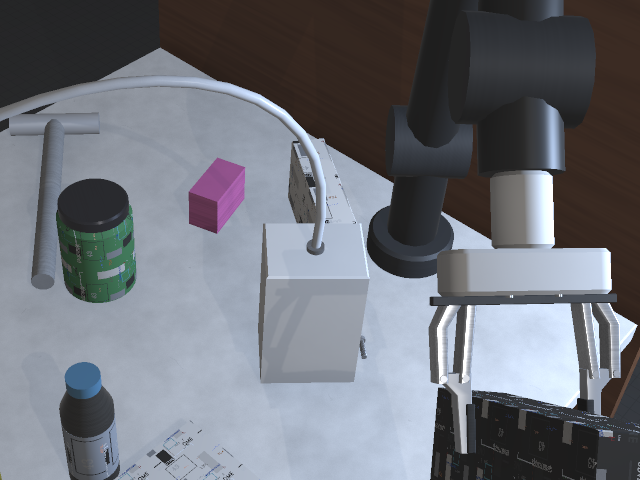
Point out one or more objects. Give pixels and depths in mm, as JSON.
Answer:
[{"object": "bottle", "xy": [89, 425], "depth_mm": 914}, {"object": "hammer", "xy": [50, 180], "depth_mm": 1250}]

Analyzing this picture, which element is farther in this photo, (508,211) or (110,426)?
(110,426)

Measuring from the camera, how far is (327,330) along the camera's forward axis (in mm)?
1035

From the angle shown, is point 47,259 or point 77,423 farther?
point 47,259

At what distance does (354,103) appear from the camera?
52.02 inches

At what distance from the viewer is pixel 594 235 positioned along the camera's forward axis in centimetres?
117.5

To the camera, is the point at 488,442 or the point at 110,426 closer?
the point at 488,442

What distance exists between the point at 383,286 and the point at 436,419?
1.244 feet

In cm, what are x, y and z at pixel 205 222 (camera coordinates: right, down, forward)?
(-13.3, -2.0, 123.7)

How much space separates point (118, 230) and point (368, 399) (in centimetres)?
30.9

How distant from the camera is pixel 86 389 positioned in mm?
892

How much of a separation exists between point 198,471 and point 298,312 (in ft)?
0.572

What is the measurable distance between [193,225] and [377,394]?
31.7 centimetres

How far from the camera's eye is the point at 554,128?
0.690 metres

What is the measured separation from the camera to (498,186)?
2.293 ft

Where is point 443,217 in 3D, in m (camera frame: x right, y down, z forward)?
(0.144, -0.026, 1.239)

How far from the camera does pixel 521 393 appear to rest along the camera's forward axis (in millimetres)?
1102

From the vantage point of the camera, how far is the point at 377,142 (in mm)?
1330
